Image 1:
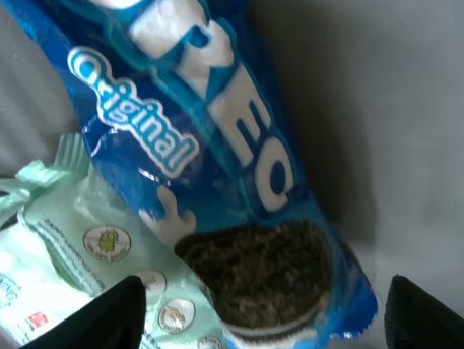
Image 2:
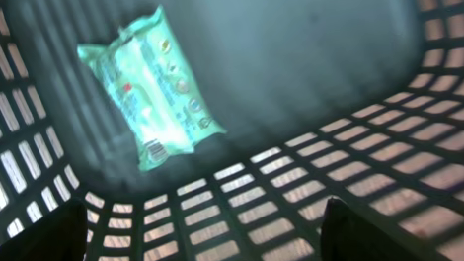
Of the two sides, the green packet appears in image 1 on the left.
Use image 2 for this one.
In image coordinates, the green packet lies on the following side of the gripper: left.
